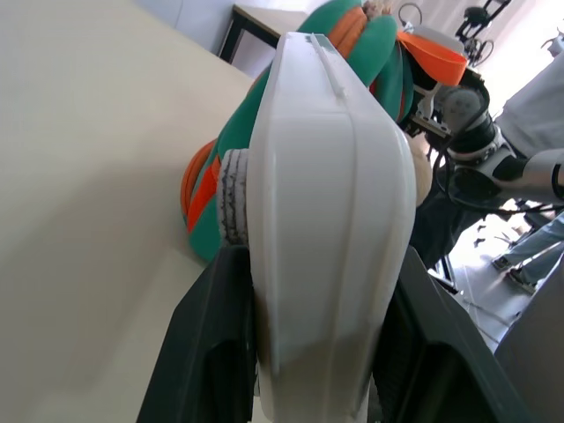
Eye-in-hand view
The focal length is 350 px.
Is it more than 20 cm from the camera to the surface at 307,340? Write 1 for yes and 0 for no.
0
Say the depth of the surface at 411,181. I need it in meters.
0.061 m.
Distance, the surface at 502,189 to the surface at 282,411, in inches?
17.5 in.
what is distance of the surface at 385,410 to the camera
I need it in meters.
0.066 m.
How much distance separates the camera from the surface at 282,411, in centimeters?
7.9 cm.
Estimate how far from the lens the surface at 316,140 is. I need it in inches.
2.5 in.
